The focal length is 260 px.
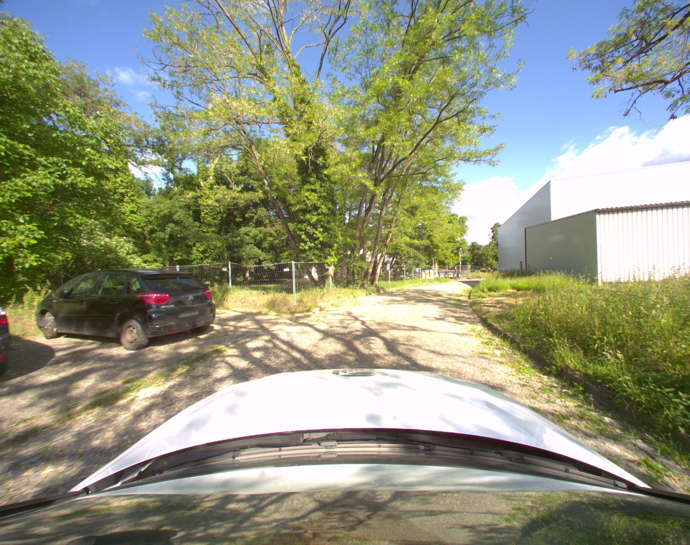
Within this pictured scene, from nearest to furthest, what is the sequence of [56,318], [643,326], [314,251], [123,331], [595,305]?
1. [643,326]
2. [595,305]
3. [123,331]
4. [56,318]
5. [314,251]

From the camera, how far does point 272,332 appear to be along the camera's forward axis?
22.6 ft

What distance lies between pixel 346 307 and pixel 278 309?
285 centimetres

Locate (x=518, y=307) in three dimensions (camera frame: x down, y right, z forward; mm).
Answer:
(973, 4564, 6982)

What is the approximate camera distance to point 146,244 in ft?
77.9

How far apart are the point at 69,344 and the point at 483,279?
788 inches

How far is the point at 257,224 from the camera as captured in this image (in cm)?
3372

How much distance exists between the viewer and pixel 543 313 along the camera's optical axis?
5.70 m

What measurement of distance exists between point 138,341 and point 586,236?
20824 millimetres

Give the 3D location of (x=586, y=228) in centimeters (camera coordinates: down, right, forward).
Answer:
(-244, 1376, 1499)

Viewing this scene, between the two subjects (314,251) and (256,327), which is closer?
(256,327)

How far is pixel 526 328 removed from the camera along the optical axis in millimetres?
5461

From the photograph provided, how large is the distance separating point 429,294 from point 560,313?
36.7ft

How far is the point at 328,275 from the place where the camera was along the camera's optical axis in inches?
599

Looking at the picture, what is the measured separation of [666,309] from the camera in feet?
12.3

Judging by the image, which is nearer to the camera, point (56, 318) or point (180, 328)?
point (180, 328)

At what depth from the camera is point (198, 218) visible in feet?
111

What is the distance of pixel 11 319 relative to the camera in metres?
3.64

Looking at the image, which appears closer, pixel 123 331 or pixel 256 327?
pixel 123 331

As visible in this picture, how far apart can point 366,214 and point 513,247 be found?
210 feet

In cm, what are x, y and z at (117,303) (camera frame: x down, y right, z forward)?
(66, -479, 532)

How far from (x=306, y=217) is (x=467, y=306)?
28.2 ft

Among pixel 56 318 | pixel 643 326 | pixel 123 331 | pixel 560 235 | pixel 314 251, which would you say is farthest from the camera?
pixel 560 235
